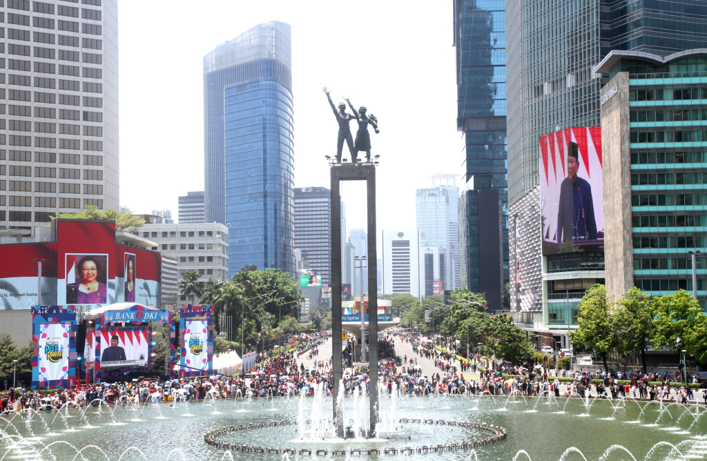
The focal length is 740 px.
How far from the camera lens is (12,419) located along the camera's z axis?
50.3 meters

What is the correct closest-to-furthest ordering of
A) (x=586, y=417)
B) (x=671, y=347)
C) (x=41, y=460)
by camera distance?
1. (x=41, y=460)
2. (x=586, y=417)
3. (x=671, y=347)

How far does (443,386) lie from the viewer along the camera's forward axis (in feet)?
216

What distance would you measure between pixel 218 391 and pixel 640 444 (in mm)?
36283

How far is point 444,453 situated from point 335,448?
5.46 m

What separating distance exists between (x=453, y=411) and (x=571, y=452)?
17500mm

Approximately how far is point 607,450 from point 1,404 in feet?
139

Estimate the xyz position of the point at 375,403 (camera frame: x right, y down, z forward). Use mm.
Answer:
(1215, 9367, 40344)

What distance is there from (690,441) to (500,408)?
56.3 ft

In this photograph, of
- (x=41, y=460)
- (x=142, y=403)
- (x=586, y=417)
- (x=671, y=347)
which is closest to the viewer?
(x=41, y=460)

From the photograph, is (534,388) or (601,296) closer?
(534,388)

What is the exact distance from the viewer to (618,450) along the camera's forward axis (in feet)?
117

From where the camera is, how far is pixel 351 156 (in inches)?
1647

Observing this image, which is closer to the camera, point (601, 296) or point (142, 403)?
point (142, 403)

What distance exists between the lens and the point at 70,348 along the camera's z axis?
6494 centimetres

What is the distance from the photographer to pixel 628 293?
73.1m

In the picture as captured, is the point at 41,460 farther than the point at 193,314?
No

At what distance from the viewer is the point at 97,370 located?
221 feet

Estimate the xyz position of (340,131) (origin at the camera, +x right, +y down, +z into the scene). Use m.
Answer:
(-0.76, -5.60, 42.09)

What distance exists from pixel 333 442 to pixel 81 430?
655 inches

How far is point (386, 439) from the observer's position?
39.9 metres

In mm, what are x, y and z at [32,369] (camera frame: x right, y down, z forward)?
(-29553, 12793, 68500)

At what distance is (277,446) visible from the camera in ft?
128
